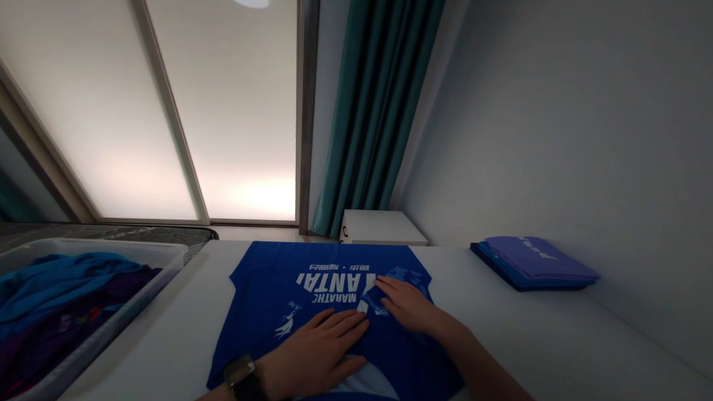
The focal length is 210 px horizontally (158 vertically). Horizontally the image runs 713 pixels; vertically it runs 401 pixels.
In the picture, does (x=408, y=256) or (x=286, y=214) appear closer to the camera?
(x=408, y=256)

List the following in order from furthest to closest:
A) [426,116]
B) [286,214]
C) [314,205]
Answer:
[286,214] → [314,205] → [426,116]

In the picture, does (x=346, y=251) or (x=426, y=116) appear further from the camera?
(x=426, y=116)

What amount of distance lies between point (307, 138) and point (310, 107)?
8.90 inches

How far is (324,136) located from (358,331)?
3.855ft

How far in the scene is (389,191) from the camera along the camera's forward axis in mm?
1453

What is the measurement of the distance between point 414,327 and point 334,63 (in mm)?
1324

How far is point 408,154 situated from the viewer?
4.758ft

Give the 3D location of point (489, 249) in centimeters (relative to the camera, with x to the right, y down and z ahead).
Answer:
(35.9, 17.9, 61.7)

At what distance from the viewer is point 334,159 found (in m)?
1.253

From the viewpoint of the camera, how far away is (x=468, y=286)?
0.564m

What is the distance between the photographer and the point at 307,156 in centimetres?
134.0

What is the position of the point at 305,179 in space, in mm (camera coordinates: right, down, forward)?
(-370, -198, 1471)

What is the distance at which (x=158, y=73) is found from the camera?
100.7cm

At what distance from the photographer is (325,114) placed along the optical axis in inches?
44.79

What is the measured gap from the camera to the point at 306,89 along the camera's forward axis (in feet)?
3.671

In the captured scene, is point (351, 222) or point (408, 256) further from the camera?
point (351, 222)

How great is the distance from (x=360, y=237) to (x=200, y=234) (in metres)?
0.766

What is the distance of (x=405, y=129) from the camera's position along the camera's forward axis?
1.193m

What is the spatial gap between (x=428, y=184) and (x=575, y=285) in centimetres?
82.4

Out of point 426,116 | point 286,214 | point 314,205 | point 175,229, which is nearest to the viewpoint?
point 175,229

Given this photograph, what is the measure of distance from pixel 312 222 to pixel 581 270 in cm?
139.8

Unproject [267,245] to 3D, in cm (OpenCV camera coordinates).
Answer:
(-24.2, 16.4, 54.9)
